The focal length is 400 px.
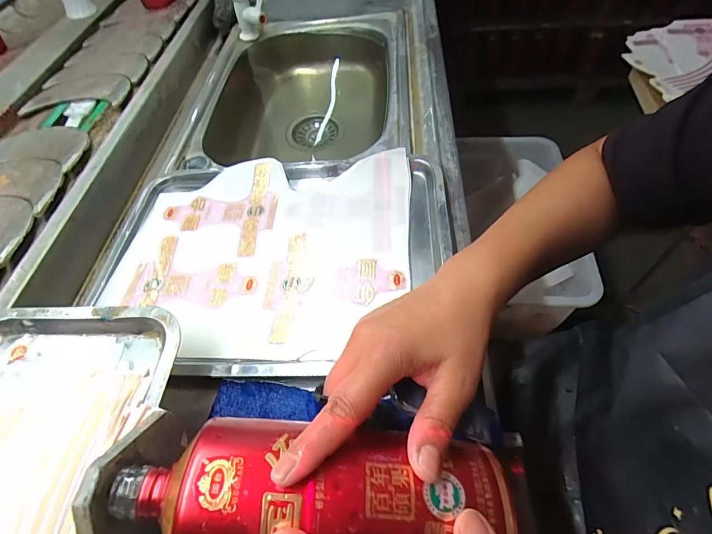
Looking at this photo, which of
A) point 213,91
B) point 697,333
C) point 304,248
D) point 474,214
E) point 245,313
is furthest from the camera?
point 474,214

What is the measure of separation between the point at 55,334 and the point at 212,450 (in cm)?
24.0

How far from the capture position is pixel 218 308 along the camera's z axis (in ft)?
1.343

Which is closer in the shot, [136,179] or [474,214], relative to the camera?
[136,179]

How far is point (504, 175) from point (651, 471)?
119.4cm

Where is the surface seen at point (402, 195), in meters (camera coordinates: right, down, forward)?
(0.055, -0.085, 0.470)

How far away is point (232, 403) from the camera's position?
0.350m

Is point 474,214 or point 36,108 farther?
point 474,214

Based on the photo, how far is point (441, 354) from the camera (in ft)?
0.752

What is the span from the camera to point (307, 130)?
2.326 ft

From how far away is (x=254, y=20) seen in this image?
781mm

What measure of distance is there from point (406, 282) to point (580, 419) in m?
0.184

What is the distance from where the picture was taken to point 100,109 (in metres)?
0.654

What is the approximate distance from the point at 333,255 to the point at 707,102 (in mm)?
317

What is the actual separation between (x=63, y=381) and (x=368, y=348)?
0.275 metres

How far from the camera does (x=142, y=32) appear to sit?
843 millimetres

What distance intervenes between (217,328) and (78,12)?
35.64 inches

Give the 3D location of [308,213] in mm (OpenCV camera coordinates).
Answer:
(-58, -64, 476)

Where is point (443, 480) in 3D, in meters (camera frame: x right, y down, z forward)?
(0.045, 0.110, 0.205)

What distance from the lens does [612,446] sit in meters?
0.238

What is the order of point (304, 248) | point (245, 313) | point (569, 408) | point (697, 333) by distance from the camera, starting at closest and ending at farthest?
point (697, 333), point (569, 408), point (245, 313), point (304, 248)

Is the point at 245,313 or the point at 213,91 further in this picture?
the point at 213,91

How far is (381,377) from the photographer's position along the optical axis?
0.711 feet
